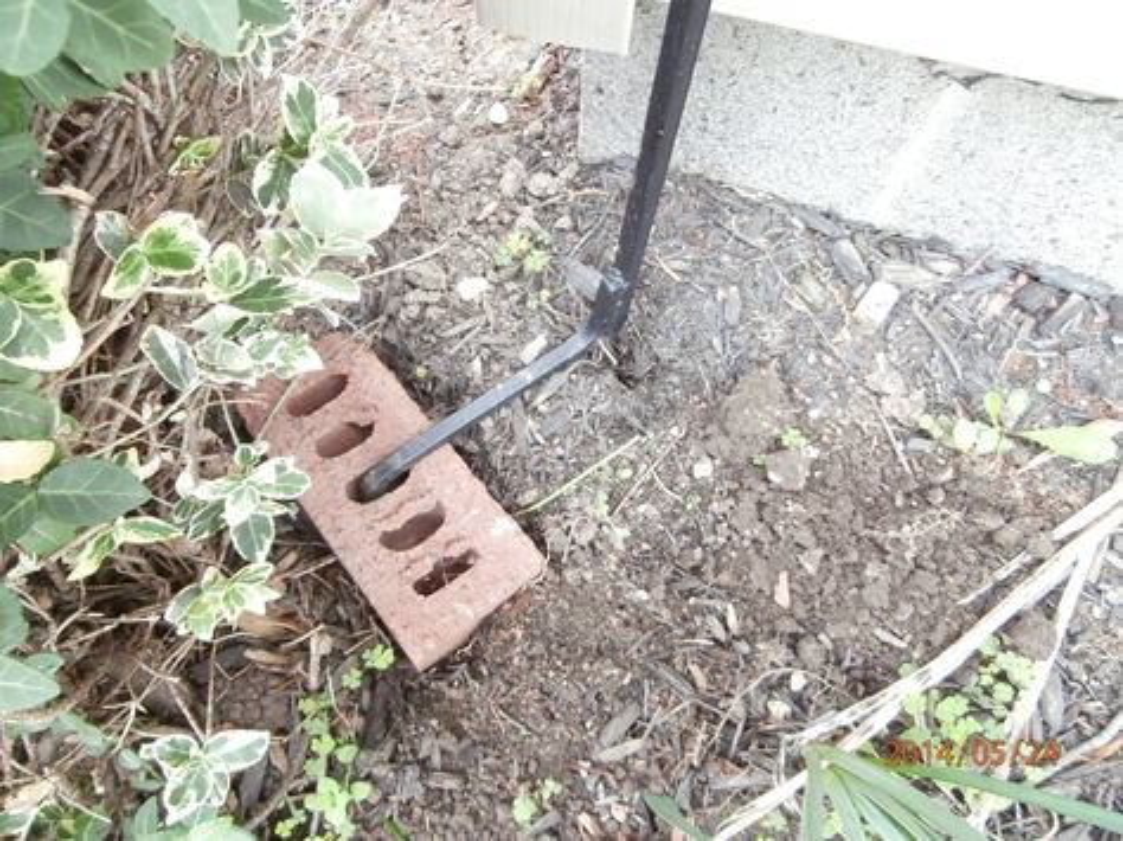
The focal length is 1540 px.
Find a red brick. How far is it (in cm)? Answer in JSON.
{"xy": [406, 527], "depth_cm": 98.6}
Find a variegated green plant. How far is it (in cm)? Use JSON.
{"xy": [273, 268], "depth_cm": 78.3}
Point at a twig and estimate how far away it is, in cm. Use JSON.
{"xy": [1038, 676], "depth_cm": 92.1}
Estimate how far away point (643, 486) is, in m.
0.981
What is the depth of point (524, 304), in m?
1.035
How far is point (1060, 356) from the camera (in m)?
1.018
